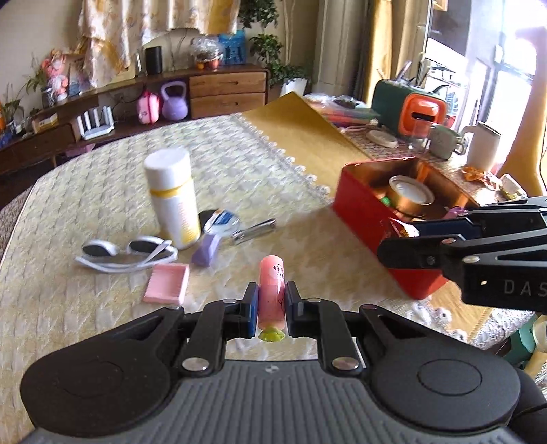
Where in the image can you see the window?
(492,64)

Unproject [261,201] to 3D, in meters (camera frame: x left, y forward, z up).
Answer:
(0.012, 0.347, 0.035)

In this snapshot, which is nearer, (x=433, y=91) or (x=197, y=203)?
(x=197, y=203)

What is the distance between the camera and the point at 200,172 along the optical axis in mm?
400

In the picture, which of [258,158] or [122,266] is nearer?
[122,266]

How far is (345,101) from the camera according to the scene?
23.57 inches

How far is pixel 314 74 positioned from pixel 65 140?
1.819m

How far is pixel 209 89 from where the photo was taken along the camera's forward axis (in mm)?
1410

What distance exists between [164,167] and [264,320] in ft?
0.504

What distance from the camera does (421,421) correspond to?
0.113ft

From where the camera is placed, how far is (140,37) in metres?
1.140

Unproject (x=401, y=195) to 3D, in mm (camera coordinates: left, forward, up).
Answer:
(-184, 325, 44)

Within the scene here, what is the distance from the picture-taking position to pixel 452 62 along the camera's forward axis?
1.332m

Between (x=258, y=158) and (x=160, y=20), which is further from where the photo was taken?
(x=160, y=20)

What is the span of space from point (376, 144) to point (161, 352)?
1.993ft

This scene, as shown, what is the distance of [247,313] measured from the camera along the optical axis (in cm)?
10.1

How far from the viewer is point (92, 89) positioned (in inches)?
49.32

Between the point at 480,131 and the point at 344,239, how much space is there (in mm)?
544
